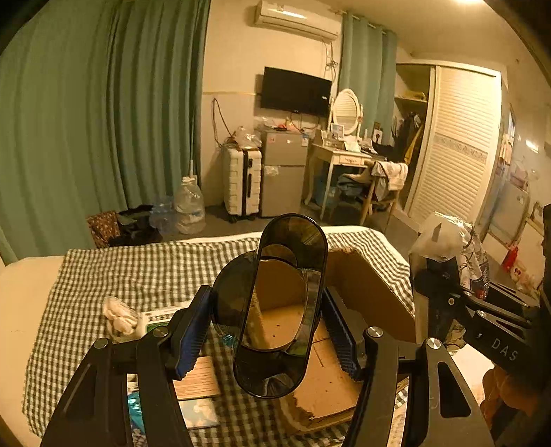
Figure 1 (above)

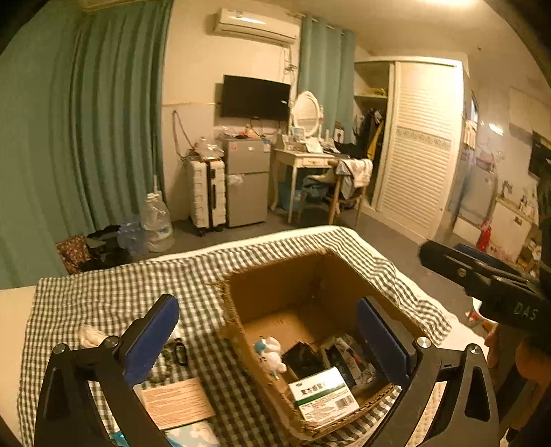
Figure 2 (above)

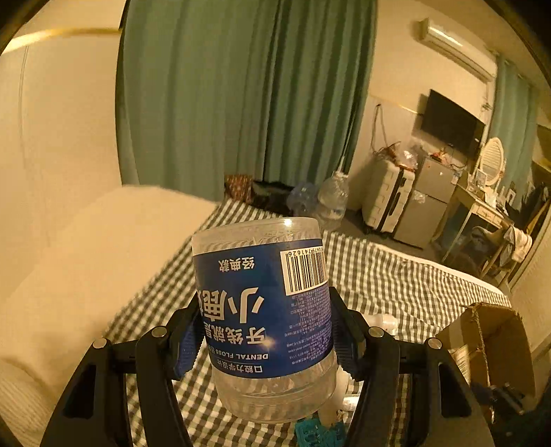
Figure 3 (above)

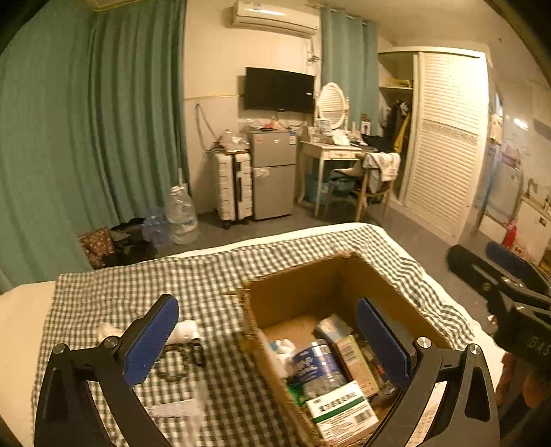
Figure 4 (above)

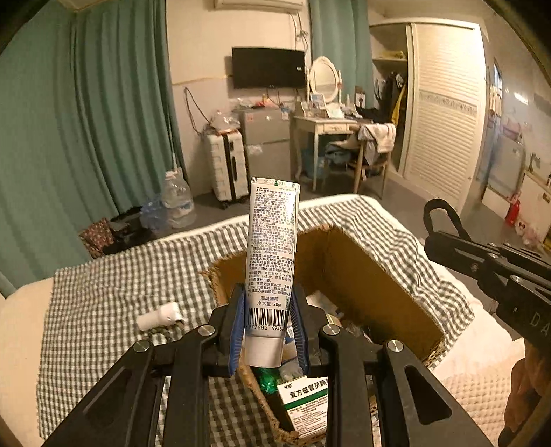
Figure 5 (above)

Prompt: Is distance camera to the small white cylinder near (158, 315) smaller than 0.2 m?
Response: no

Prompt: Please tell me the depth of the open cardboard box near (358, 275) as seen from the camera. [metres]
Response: That's 0.33 m.

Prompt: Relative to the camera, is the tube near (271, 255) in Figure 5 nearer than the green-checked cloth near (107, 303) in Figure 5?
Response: yes

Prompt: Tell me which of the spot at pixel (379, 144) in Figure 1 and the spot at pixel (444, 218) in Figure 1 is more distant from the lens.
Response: The spot at pixel (379, 144) in Figure 1 is further away.

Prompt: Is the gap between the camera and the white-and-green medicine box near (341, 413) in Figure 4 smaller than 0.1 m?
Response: no

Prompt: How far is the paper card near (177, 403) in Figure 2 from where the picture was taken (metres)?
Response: Close to 0.21 m.

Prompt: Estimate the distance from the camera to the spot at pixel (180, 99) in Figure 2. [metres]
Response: The depth is 1.59 m.

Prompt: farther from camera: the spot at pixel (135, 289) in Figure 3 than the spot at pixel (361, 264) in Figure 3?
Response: no

